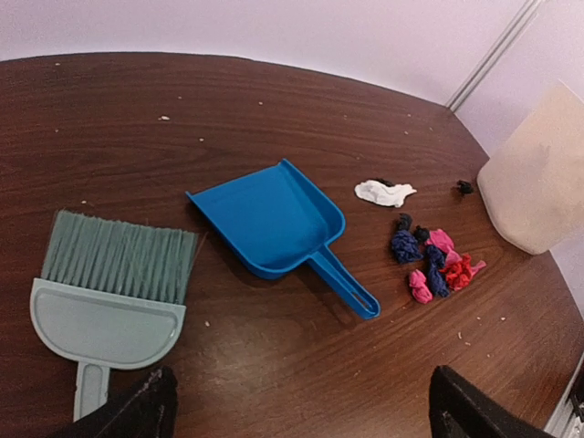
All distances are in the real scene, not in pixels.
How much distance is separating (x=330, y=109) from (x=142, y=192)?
321mm

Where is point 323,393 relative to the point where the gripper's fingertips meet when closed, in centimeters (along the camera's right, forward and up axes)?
(1.7, 12.4, -7.6)

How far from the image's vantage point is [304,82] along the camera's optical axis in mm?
482

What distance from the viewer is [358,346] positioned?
0.828 feet

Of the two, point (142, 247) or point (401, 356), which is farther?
point (401, 356)

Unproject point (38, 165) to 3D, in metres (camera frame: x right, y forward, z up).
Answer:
(-0.253, 0.219, 0.061)

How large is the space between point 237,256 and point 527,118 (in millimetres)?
542

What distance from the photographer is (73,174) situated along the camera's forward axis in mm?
232

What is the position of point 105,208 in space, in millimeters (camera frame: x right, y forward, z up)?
(-168, 230, 17)

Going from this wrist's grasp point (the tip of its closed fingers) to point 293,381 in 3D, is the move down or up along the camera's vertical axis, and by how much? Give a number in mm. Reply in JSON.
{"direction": "down", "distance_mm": 64}

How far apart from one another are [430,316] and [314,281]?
139mm

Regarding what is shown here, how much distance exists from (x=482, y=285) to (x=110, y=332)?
42.9 cm

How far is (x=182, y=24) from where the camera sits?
1.258 ft

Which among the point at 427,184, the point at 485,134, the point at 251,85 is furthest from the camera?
the point at 485,134

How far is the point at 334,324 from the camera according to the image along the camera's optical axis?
25.6cm

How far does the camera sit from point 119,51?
359 mm

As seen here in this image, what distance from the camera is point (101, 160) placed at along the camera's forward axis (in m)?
0.253

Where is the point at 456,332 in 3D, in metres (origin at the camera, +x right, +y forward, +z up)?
(0.177, 0.304, -0.118)

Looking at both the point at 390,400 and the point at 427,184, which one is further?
the point at 427,184

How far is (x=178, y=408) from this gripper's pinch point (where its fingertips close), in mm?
134

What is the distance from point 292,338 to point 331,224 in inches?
4.82

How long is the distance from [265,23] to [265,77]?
103 millimetres

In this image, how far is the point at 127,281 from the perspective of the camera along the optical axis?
199mm

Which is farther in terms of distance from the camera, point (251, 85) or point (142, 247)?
point (251, 85)

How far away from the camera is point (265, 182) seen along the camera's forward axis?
0.314 metres

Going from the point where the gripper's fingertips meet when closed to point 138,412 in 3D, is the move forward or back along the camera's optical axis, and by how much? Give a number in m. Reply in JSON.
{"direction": "back", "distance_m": 0.023}

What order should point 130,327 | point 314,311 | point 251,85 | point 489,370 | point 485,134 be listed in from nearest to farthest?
point 130,327
point 314,311
point 489,370
point 251,85
point 485,134
